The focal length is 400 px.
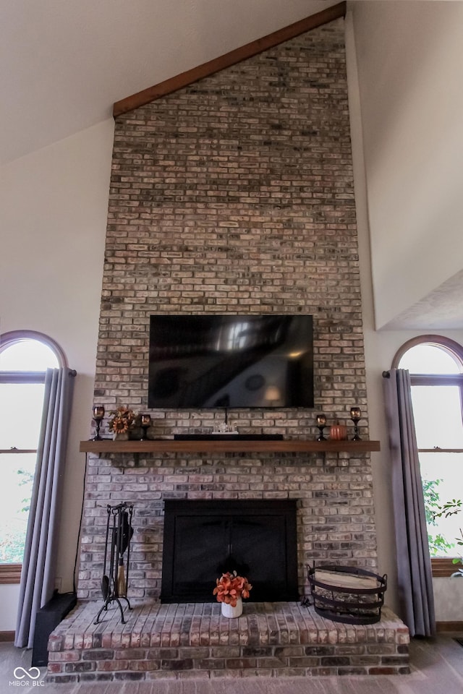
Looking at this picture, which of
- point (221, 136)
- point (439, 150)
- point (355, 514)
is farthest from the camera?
point (221, 136)

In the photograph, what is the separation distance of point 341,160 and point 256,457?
3.05m

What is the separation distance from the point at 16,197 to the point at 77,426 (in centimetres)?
224

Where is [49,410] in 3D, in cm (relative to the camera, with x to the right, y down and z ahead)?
(-152, 53, 333)

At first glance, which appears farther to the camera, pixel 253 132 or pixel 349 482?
pixel 253 132

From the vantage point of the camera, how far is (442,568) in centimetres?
341

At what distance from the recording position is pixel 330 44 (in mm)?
4371

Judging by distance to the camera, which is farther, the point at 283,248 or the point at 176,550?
the point at 283,248

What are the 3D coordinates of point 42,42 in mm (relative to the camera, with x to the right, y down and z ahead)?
(-1527, -2461, 3221)

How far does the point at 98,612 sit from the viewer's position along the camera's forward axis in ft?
9.52

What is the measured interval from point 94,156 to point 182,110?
1026mm

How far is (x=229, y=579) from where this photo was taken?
9.43ft

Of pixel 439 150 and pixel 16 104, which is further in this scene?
pixel 16 104

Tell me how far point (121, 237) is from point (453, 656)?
14.2ft

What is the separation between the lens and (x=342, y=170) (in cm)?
404

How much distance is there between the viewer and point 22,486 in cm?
346

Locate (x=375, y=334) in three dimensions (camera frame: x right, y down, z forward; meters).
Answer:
(1.36, -0.12, 3.78)

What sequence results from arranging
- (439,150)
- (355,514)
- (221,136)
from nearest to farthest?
(439,150) < (355,514) < (221,136)

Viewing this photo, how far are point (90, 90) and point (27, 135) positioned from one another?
2.39ft

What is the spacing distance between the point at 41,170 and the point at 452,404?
4.53 m

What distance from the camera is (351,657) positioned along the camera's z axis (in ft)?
8.84

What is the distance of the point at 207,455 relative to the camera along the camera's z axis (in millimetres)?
3381

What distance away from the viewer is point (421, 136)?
301 cm
